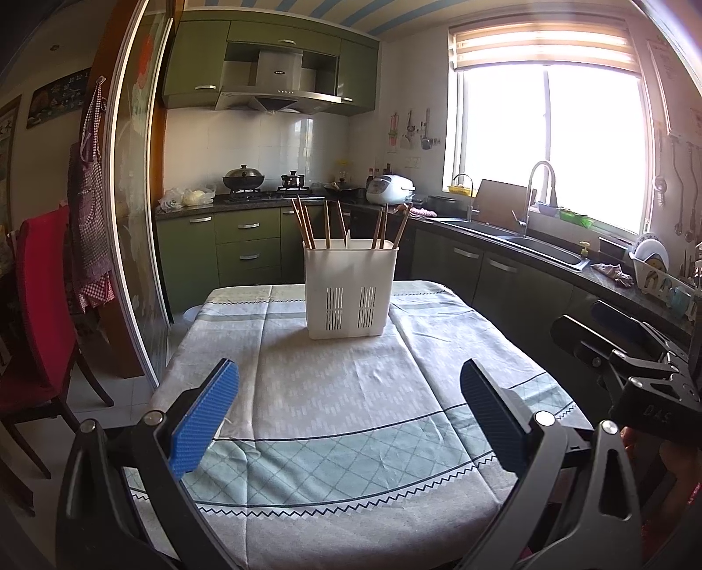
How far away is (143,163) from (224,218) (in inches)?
26.54

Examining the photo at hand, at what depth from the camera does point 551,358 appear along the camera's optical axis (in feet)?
2.521

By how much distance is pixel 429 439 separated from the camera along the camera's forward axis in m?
0.267

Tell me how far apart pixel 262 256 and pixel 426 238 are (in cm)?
115.2

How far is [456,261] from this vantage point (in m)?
1.121

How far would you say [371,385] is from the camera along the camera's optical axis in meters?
0.353

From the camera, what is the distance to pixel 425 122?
170.8 centimetres

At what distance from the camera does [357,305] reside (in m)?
0.433

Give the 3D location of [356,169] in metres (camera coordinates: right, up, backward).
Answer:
(0.075, 1.100, -2.365)

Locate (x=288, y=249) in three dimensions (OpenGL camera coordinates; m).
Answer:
(-0.445, 0.279, -1.933)

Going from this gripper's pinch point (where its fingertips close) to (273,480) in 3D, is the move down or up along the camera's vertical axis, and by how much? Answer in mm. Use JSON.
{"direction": "down", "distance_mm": 155}

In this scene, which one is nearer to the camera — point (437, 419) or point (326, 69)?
point (437, 419)

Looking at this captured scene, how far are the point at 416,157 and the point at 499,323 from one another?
4.775ft

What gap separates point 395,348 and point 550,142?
1.580 metres

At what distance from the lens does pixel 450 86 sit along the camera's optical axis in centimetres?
144.3

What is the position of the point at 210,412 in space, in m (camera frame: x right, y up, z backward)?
(-0.053, -0.048, -0.086)

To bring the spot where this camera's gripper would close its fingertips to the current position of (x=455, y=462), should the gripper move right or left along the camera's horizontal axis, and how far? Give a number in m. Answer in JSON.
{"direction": "right", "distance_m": 0.116}

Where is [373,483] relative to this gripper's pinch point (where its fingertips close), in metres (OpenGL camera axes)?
(0.024, -0.159, -0.085)

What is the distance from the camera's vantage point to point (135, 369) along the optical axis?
1.095 m

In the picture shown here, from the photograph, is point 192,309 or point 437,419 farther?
point 192,309

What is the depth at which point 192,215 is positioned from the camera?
58.12 inches

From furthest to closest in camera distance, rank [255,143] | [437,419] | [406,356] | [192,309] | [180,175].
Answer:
[255,143]
[180,175]
[192,309]
[406,356]
[437,419]

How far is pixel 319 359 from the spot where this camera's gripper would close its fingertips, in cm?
28.2

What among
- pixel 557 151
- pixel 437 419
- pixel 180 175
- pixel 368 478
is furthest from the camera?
pixel 180 175

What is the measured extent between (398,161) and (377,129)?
1.329ft

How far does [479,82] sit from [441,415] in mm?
2078
